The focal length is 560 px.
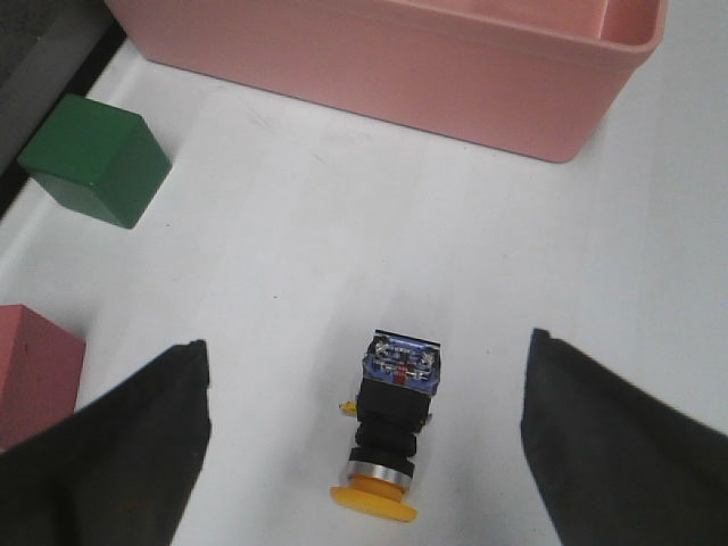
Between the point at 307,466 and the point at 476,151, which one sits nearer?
the point at 307,466

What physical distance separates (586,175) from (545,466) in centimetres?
26.2

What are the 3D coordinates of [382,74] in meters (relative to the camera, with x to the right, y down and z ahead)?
(0.010, -0.096, 0.310)

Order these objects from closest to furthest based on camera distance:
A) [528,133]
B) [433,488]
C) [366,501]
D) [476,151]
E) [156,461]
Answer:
1. [156,461]
2. [366,501]
3. [433,488]
4. [528,133]
5. [476,151]

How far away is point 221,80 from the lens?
0.37 metres

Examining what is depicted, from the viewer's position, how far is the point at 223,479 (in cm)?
26.7

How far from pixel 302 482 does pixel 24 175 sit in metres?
0.25

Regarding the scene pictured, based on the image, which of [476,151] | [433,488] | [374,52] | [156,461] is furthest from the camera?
[476,151]

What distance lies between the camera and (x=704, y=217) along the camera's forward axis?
0.32 meters

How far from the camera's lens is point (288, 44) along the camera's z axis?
31.3 cm

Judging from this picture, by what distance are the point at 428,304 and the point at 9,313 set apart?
19.7cm

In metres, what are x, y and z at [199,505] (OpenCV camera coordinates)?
(-0.077, 0.120, 0.263)

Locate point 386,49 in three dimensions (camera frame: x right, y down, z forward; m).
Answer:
(0.011, -0.102, 0.289)

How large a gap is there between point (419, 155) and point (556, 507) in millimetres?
264

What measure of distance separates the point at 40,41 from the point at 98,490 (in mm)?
327

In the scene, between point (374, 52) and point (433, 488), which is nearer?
point (433, 488)

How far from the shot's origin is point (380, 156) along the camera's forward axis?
1.125 ft

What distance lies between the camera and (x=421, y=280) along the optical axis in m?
0.31

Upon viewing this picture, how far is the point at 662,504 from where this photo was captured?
0.07 metres

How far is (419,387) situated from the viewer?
25.2 centimetres

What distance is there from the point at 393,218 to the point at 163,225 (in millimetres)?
135

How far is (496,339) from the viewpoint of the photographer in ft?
0.96

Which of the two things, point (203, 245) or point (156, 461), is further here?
point (203, 245)
